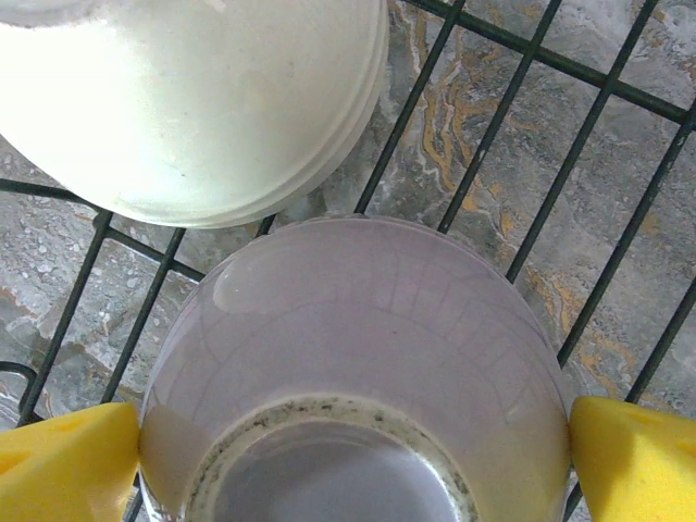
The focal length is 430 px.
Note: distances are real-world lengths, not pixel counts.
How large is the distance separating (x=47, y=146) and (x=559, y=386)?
0.122m

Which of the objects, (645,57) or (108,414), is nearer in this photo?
(108,414)

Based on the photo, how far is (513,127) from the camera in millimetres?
150

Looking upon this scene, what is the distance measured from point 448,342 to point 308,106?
59mm

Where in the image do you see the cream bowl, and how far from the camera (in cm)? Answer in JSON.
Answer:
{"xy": [197, 98], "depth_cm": 8.1}

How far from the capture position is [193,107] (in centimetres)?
8.2

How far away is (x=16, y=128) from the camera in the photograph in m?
0.090

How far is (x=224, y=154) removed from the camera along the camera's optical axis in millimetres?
92

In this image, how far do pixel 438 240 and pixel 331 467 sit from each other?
0.052 m

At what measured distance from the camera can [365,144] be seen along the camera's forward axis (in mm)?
155

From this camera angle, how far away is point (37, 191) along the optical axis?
5.88 inches

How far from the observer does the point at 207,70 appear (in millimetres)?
79

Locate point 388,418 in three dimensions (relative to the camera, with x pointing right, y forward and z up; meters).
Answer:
(0.006, 0.066, -0.024)

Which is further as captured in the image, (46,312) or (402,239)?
(46,312)

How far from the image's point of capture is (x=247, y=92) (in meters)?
0.085

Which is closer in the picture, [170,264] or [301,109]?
[301,109]

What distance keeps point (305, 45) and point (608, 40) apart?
0.389ft

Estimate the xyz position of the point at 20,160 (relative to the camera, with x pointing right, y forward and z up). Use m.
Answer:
(-0.132, 0.168, 0.040)
